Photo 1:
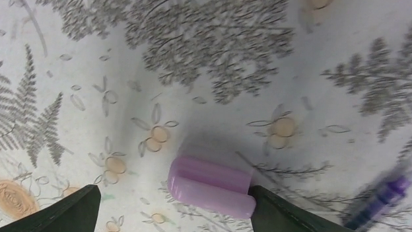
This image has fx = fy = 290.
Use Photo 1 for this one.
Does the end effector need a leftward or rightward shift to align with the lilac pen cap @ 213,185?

Right

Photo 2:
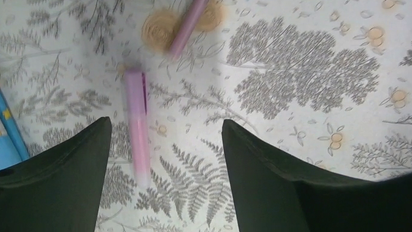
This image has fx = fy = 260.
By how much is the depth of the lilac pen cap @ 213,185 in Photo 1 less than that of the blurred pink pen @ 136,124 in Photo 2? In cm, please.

9.6 cm

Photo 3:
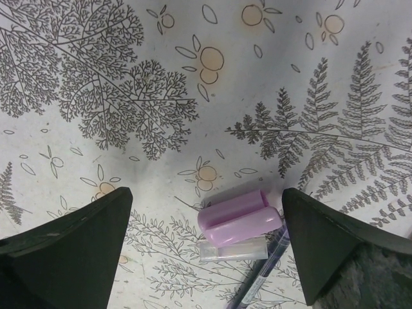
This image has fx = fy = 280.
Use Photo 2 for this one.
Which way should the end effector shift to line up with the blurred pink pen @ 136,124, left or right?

Left

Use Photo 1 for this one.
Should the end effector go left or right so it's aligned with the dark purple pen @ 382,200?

Right

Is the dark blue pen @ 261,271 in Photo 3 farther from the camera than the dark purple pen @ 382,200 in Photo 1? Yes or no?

Yes

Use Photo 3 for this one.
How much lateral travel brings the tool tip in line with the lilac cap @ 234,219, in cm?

1.5 cm to the right

